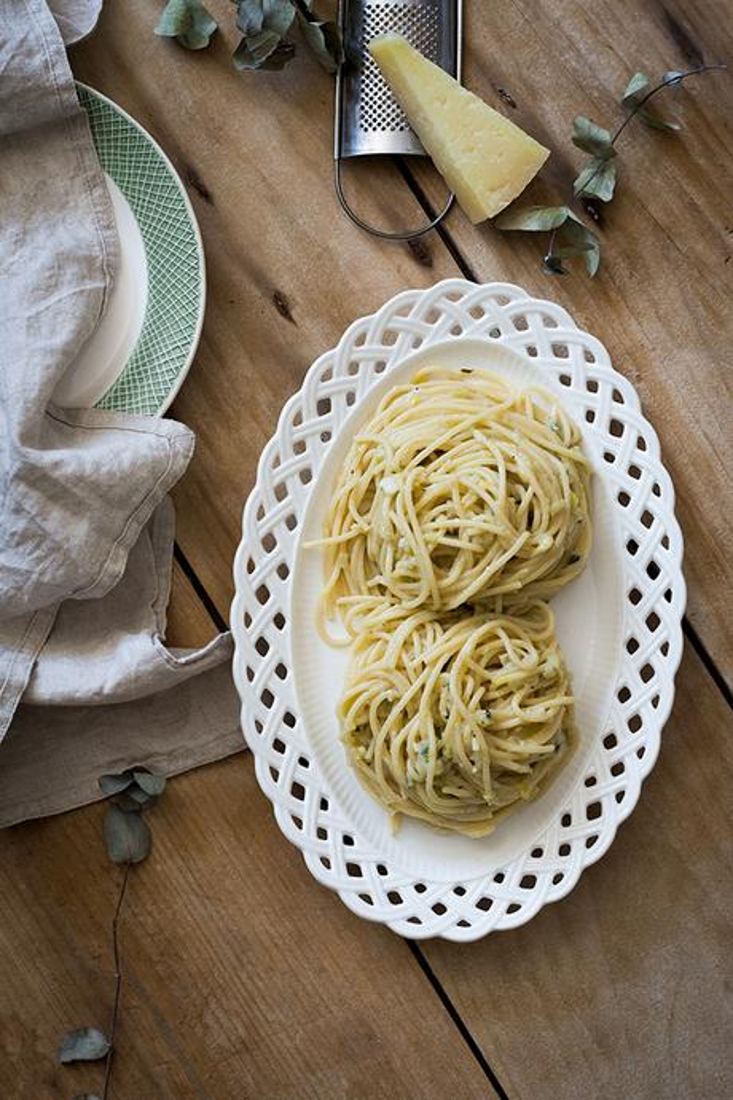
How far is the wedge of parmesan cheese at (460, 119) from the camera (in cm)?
106.9
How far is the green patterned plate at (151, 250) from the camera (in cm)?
107.3
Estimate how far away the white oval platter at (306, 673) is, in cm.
105.7
